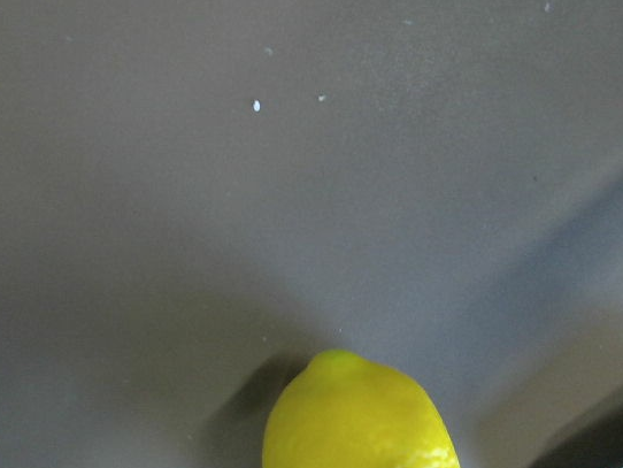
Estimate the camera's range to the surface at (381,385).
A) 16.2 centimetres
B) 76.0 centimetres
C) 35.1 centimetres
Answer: A)
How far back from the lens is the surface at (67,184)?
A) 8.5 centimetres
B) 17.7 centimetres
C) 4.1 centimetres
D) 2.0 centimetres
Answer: B)
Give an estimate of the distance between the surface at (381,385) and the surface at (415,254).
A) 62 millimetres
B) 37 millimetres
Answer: A)
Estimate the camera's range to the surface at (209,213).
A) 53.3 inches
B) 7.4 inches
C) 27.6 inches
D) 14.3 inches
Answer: B)
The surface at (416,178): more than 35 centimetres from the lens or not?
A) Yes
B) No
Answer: B)
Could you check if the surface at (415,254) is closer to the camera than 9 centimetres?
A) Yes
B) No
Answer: B)
